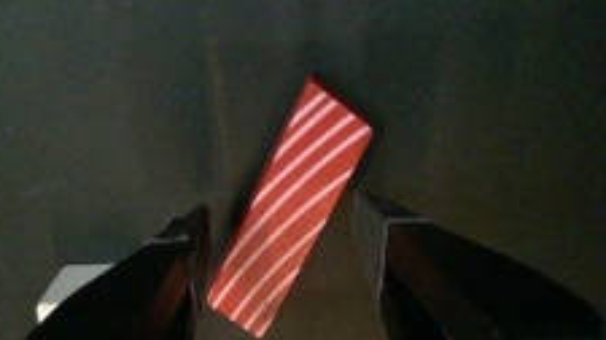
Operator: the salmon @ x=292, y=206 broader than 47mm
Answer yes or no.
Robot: no
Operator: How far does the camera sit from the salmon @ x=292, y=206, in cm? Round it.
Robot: It's 14cm away.
